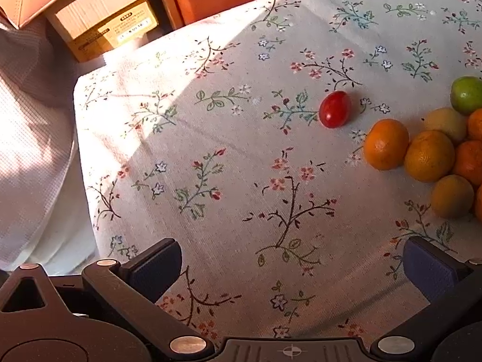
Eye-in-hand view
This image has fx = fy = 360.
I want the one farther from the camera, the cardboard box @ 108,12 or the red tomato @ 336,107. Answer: cardboard box
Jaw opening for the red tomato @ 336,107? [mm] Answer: 22
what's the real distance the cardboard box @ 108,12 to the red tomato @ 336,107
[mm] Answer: 341
